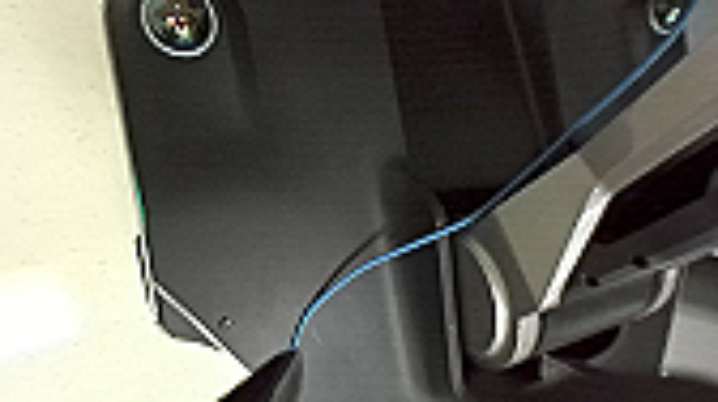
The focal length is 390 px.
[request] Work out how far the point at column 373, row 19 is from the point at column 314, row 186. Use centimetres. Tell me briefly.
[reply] I'd say 16.7 cm.
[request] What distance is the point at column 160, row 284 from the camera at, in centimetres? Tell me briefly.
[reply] Depth: 28.9 cm.
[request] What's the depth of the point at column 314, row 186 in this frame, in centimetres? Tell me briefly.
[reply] Its depth is about 33.8 cm.
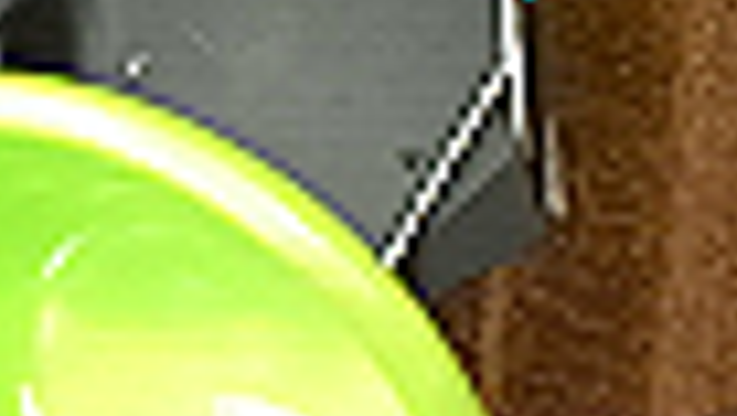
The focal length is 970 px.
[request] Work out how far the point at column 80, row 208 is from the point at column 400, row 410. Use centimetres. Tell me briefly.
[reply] I'd say 6.7 cm.
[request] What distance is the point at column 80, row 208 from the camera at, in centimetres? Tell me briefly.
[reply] Depth: 16.4 cm.
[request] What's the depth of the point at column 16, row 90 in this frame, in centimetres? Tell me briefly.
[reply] Its depth is about 12.4 cm.
